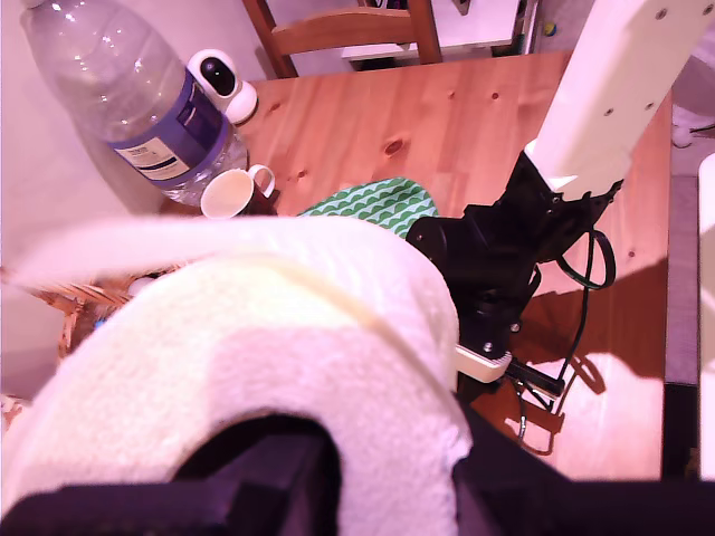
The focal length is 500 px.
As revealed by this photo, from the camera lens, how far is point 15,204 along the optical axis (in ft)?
2.104

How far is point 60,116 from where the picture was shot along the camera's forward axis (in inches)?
26.72

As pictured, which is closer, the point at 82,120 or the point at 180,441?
the point at 180,441

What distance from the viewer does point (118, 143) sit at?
675 millimetres

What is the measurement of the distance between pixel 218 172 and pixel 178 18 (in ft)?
0.898

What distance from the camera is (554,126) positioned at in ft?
1.083

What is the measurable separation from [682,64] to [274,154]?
2.025 feet

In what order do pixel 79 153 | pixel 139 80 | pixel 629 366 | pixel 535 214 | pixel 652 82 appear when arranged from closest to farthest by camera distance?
pixel 652 82, pixel 535 214, pixel 629 366, pixel 139 80, pixel 79 153

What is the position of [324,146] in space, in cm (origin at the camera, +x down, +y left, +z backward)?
(-19.6, 6.2, -77.7)

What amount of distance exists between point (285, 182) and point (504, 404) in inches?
17.96

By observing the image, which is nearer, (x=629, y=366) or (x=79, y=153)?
(x=629, y=366)

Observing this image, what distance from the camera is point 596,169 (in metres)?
0.342

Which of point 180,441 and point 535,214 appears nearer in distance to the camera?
point 180,441

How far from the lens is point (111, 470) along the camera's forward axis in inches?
3.32

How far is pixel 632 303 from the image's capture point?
521mm

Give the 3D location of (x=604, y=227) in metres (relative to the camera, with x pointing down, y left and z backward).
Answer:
(-0.052, -0.268, -0.567)

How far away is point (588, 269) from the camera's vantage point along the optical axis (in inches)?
19.08

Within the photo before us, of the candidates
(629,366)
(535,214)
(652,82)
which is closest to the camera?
(652,82)

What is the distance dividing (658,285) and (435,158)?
31.8cm

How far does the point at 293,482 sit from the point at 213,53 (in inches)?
34.51

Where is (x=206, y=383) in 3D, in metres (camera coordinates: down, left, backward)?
(0.019, 0.028, -0.089)

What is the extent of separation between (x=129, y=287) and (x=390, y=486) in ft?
2.204

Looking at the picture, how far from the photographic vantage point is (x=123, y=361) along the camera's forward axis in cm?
8.9
